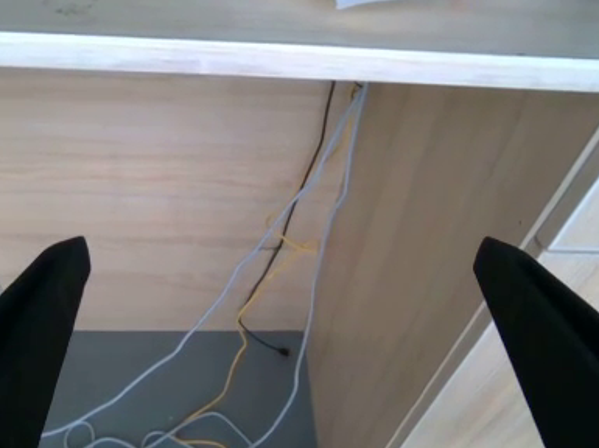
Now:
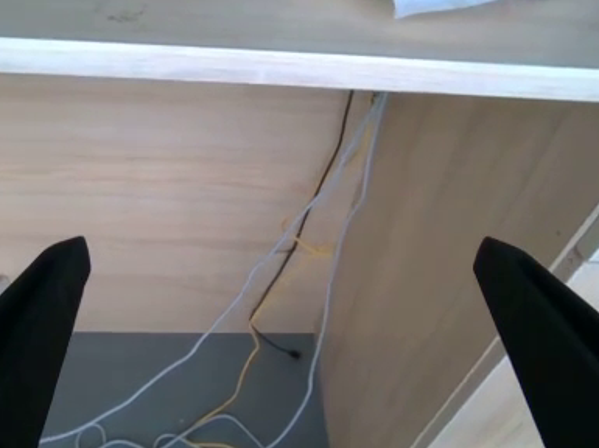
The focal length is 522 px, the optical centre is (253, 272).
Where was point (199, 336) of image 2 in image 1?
[185, 334]
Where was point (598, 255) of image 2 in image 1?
[556, 244]
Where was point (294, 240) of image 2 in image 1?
[280, 237]
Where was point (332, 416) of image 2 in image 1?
[319, 412]
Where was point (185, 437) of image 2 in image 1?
[174, 435]
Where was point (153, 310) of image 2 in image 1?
[141, 308]
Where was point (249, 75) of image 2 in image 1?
[191, 63]
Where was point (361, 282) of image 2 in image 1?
[345, 278]
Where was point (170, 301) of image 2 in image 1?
[158, 298]
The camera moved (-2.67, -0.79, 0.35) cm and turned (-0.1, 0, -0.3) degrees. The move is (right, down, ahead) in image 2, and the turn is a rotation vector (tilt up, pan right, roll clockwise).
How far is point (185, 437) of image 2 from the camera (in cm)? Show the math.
Match in image 1: (174, 435)
Lens distortion: small
Without the rotation = (174, 435) rotated by (0.1, 0, 0.3) degrees = (173, 434)
Shift in x = 173 − 185 = -12 px
Pixels from centre = 173 − 253 = -80 px
Depth = (focal length × move right − pixels from centre × move ahead) ÷ shift = (522 × (-2.67) − (-80) × 0.35) ÷ (-12) = (-1393.74 − (-28)) ÷ (-12) = -1365.74 ÷ (-12) = 113.8 cm
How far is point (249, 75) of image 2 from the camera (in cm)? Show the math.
Match in image 1: (191, 63)
Lens distortion: small
Without the rotation = (191, 63) rotated by (0.1, 0, 0.3) degrees = (192, 62)
Shift in x = 192 − 249 = -57 px
Pixels from centre = 192 − 253 = -61 px
Depth = (focal length × move right − pixels from centre × move ahead) ÷ shift = (522 × (-2.67) − (-61) × 0.35) ÷ (-57) = (-1393.74 − (-21.35)) ÷ (-57) = -1372.39 ÷ (-57) = 24.1 cm
